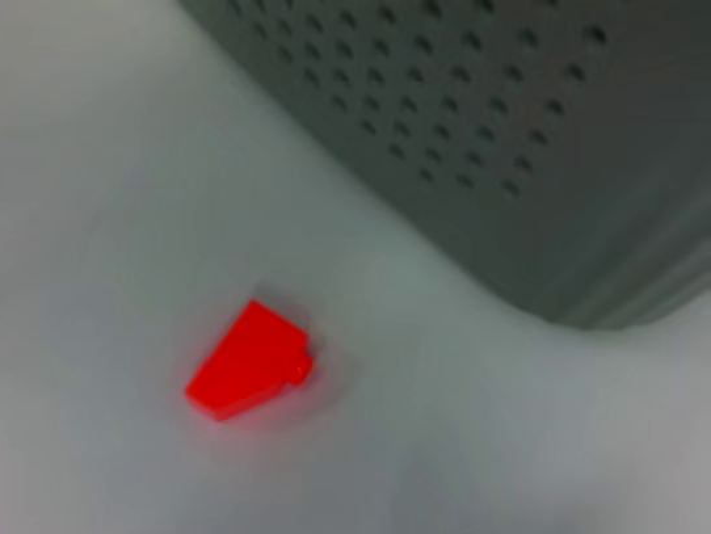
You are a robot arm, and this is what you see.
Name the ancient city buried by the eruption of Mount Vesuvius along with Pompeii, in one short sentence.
Herculaneum was also buried by the eruption of Mount Vesuvius in AD 79.

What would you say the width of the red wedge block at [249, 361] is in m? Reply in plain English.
Width-wise, the red wedge block at [249, 361] comes in at 0.034 m.

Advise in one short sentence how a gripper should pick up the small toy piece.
Close the gripper gently on two opposite sides of the piece, keeping clear of the larger object nearby.

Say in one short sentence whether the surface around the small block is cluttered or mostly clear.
The surface around the block is mostly clear.

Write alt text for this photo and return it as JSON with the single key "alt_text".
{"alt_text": "A small red sloped toy brick on a pale surface beside a dark grey perforated plastic object."}

